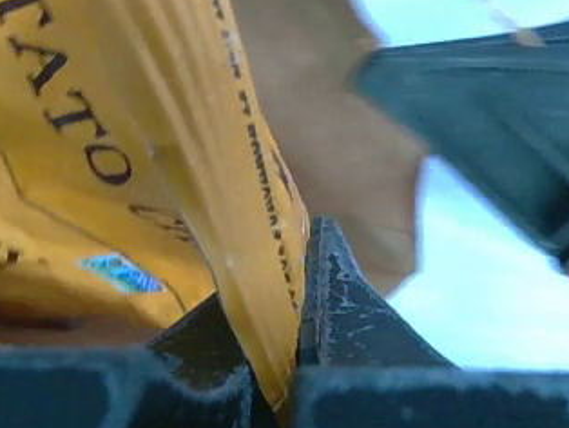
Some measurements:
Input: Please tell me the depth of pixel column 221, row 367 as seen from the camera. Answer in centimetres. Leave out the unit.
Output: 7.6
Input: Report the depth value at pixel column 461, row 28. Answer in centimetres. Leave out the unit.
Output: 60.4
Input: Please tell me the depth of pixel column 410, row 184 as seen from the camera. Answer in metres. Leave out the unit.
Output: 0.316
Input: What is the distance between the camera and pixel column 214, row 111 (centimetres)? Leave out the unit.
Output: 7.4
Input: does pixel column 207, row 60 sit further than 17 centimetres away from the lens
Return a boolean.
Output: false
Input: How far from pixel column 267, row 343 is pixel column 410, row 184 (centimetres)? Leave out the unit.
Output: 24.3
